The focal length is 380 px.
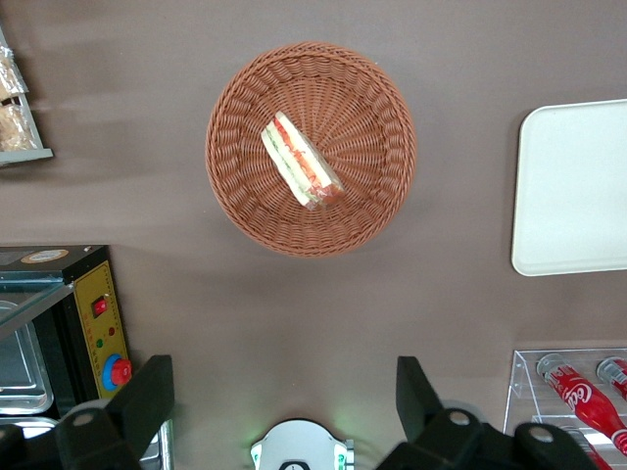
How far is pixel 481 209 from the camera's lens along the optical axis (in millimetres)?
597

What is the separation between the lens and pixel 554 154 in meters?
0.567

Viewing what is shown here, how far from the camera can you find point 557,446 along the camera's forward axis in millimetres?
91

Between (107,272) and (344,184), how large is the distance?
41.4 centimetres

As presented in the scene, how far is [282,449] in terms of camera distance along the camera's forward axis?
0.665 m

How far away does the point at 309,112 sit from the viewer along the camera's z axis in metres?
0.543

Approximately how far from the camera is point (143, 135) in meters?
0.578

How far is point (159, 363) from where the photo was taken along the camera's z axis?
5.37 inches

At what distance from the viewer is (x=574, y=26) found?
518 millimetres

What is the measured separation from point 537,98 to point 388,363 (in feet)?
1.607

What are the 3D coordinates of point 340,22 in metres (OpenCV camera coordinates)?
(0.034, -0.303, 0.525)

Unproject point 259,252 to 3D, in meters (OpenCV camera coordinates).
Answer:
(-0.094, 0.020, 0.629)

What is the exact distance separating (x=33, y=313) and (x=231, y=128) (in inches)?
13.88

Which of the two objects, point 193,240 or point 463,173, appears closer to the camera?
point 463,173

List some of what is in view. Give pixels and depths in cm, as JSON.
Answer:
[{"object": "sandwich", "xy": [299, 162], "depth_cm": 48.8}, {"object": "cream rectangular tray", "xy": [573, 186], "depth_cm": 58.1}, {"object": "round reddish-brown wicker basket", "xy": [245, 207], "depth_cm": 57.6}]

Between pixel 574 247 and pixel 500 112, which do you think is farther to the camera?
pixel 574 247

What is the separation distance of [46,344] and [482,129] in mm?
714
